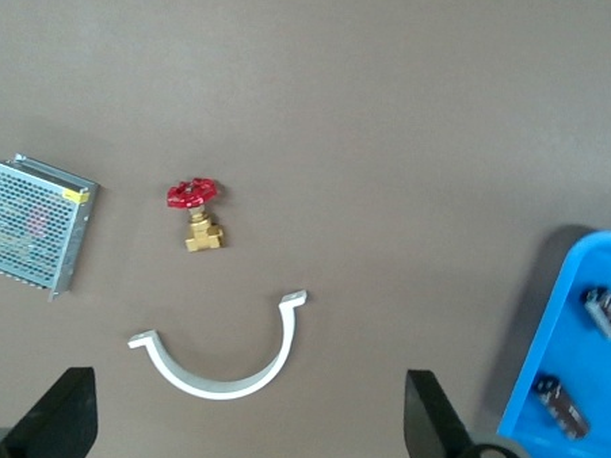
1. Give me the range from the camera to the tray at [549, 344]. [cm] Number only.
56.1
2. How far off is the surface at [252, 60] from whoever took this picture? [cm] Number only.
52.2
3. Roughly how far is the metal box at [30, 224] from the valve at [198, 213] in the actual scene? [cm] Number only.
18.0
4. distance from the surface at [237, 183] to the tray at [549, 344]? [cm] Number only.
36.5
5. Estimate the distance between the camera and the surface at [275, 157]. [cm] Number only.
54.1
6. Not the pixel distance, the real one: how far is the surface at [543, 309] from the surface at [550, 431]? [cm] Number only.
13.4
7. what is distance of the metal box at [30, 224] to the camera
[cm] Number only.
53.8
